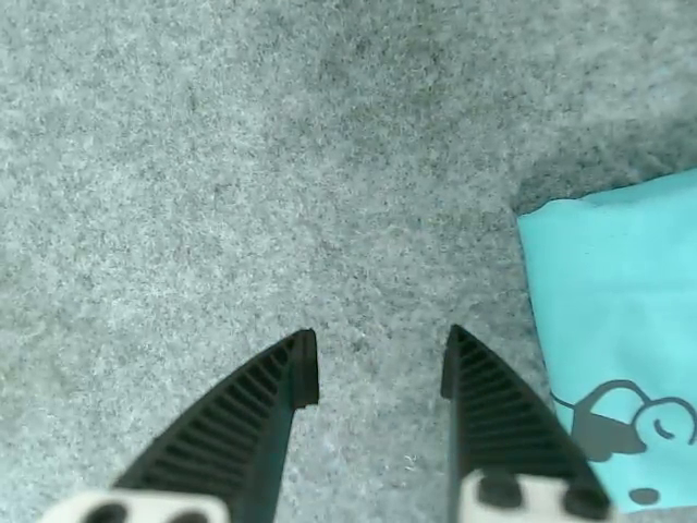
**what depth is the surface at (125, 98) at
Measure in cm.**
19.7

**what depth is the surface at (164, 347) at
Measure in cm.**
21.9

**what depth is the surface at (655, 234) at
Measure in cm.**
17.9

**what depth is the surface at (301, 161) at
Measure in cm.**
20.1

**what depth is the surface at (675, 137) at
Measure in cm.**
19.5

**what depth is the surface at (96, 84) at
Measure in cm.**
19.6

